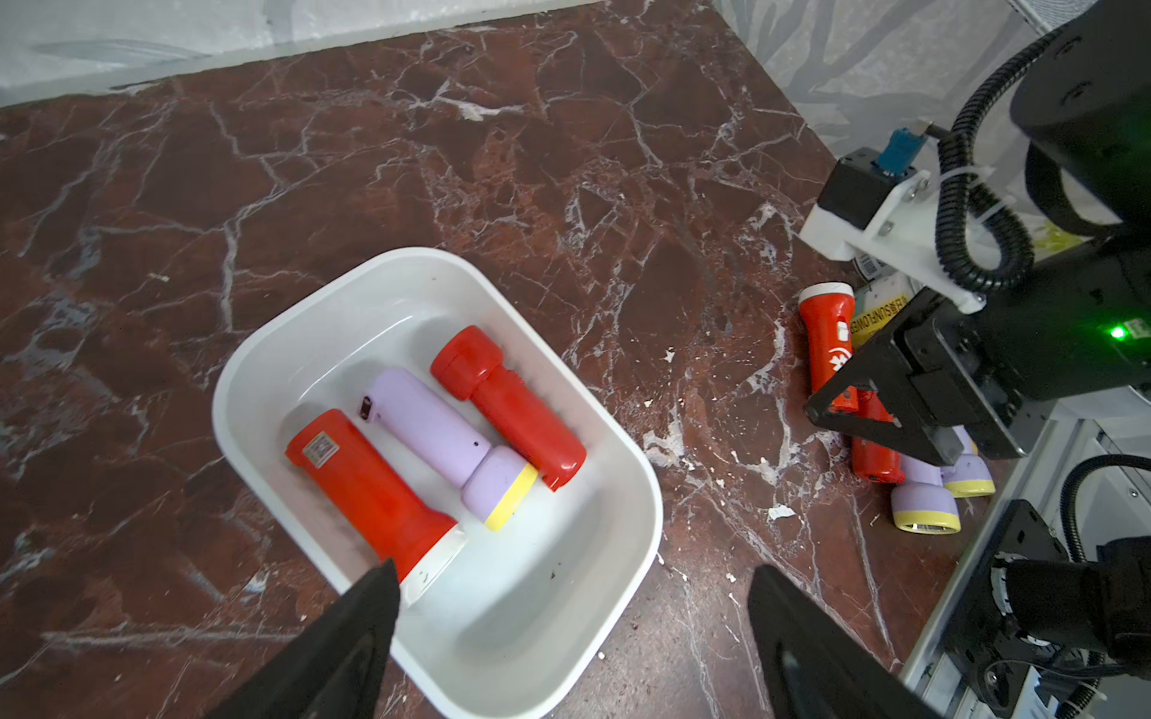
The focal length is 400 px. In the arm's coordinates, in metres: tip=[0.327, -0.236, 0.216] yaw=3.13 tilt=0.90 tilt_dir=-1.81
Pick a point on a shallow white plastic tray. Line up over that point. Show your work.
Shallow white plastic tray: at (497, 640)
Going straight down, the gripper lands at: (488, 555)
Gap right in the image: about 0.010 m
Gap up in the image: about -0.046 m
Image right, in the arm's axes = (cos(yaw), sin(yaw)) = (cos(3.13), sin(3.13)) = (-1.000, 0.012)
Image up, in the arm's axes = (-sin(yaw), cos(yaw)) = (-0.012, -1.000)
Move = gap right * image right + gap up * image up = 0.010 * (-1.000, 0.012) + (-0.046) * (-0.012, -1.000) = (-0.009, 0.046) m
New position = tip + move = (0.327, -0.236) + (-0.009, 0.046) = (0.318, -0.190) m
Distance to move = sqrt((-0.009)^2 + 0.046^2) = 0.047 m
Already lined up (within 0.02 m)? 0.047 >= 0.02, so no
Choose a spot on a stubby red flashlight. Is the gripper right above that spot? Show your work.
Stubby red flashlight: at (469, 370)
Going straight down, the gripper lands at: (488, 555)
Gap right in the image: about -0.025 m
Gap up in the image: about 0.108 m
Image right, in the arm's axes = (cos(yaw), sin(yaw)) = (cos(3.13), sin(3.13)) = (-1.000, 0.012)
Image up, in the arm's axes = (-sin(yaw), cos(yaw)) = (-0.012, -1.000)
Move = gap right * image right + gap up * image up = -0.025 * (-1.000, 0.012) + 0.108 * (-0.012, -1.000) = (0.024, -0.108) m
New position = tip + move = (0.327, -0.236) + (0.024, -0.108) = (0.351, -0.344) m
Distance to move = sqrt(0.024^2 + (-0.108)^2) = 0.111 m
Lined up (within 0.02 m)? 0.111 >= 0.02, so no
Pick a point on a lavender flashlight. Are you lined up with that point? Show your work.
Lavender flashlight: at (489, 473)
Going straight down, the gripper lands at: (488, 555)
Gap right in the image: about -0.007 m
Gap up in the image: about 0.046 m
Image right, in the arm's axes = (cos(yaw), sin(yaw)) = (cos(3.13), sin(3.13)) = (-1.000, 0.012)
Image up, in the arm's axes = (-sin(yaw), cos(yaw)) = (-0.012, -1.000)
Move = gap right * image right + gap up * image up = -0.007 * (-1.000, 0.012) + 0.046 * (-0.012, -1.000) = (0.006, -0.046) m
New position = tip + move = (0.327, -0.236) + (0.006, -0.046) = (0.333, -0.282) m
Distance to move = sqrt(0.006^2 + (-0.046)^2) = 0.046 m
Lined up (within 0.02 m)? 0.046 >= 0.02, so no
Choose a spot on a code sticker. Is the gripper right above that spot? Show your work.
Code sticker: at (321, 447)
Going straight down, the gripper lands at: (488, 555)
Gap right in the image: about -0.106 m
Gap up in the image: about 0.057 m
Image right, in the arm's axes = (cos(yaw), sin(yaw)) = (cos(3.13), sin(3.13)) = (-1.000, 0.012)
Image up, in the arm's axes = (-sin(yaw), cos(yaw)) = (-0.012, -1.000)
Move = gap right * image right + gap up * image up = -0.106 * (-1.000, 0.012) + 0.057 * (-0.012, -1.000) = (0.105, -0.058) m
New position = tip + move = (0.327, -0.236) + (0.105, -0.058) = (0.432, -0.294) m
Distance to move = sqrt(0.105^2 + (-0.058)^2) = 0.120 m
Lined up (within 0.02 m)? 0.120 >= 0.02, so no
